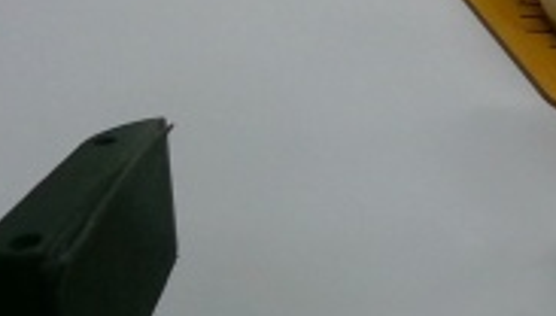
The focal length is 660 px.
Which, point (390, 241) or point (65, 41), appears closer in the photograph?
point (390, 241)

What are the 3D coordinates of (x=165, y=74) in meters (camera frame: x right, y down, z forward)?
(-0.045, -0.034, 0.274)

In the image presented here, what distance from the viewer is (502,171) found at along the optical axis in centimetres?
27.1

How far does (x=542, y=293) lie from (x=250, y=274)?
0.338 feet

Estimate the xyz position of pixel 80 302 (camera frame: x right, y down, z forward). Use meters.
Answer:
(-0.020, 0.015, 0.074)

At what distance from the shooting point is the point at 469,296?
0.723ft

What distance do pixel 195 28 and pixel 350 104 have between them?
7.9 cm

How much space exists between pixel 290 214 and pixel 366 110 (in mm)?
72

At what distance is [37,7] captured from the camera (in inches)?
11.40

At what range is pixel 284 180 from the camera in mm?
243

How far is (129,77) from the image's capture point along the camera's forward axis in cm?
26.9

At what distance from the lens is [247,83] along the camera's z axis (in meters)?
0.281

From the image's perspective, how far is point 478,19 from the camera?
0.367 metres

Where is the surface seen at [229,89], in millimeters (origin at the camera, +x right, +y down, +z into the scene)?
(-19, -28, 275)

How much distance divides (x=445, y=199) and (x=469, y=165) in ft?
0.088

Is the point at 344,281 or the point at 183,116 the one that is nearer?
the point at 344,281

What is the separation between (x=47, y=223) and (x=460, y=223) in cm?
19.5

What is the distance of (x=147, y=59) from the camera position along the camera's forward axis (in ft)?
0.918

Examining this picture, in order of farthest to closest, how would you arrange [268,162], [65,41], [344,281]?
[65,41]
[268,162]
[344,281]

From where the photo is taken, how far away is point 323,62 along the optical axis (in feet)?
0.994

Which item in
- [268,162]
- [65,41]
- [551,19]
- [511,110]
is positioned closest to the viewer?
[268,162]

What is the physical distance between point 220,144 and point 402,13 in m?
0.153

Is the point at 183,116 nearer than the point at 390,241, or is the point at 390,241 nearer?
the point at 390,241
